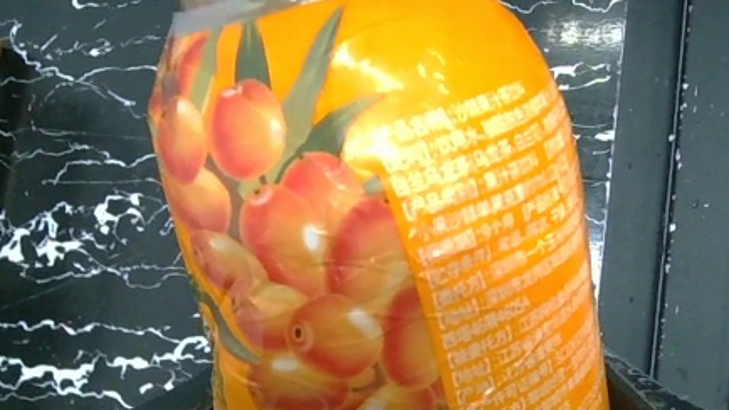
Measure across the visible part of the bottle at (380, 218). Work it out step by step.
Real span ≈ 5.4 cm
Opposite edges: (186, 258), (579, 179)
Span in pixels = √((579 − 186)² + (258 − 179)²) = 401 px
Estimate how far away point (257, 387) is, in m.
0.082
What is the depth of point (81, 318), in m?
0.509
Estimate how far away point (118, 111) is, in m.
0.523
